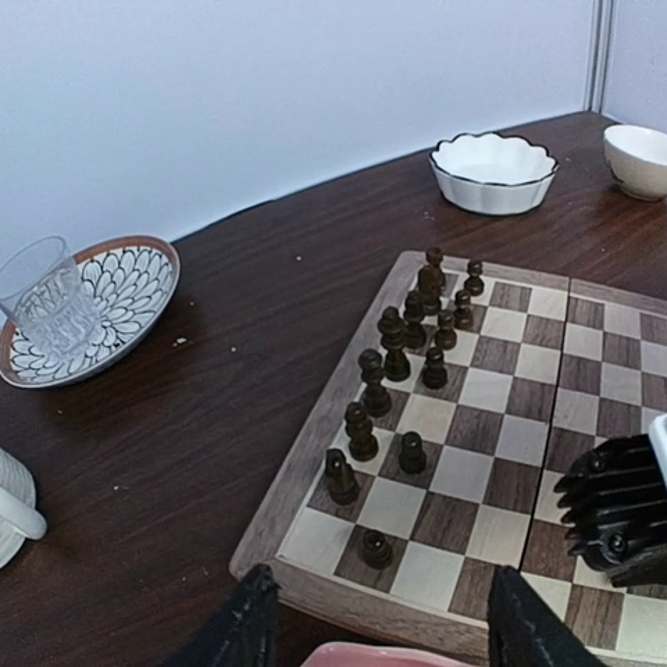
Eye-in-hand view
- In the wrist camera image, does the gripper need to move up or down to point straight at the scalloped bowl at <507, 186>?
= up
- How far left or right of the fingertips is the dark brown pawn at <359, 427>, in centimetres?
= 1.4 to the left
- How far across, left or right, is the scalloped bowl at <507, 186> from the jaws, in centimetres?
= 12.0 to the right
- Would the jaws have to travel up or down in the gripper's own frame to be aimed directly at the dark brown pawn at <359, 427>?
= down
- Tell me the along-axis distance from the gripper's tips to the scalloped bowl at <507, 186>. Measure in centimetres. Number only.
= 39.4
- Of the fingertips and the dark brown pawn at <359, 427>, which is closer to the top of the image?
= the dark brown pawn at <359, 427>
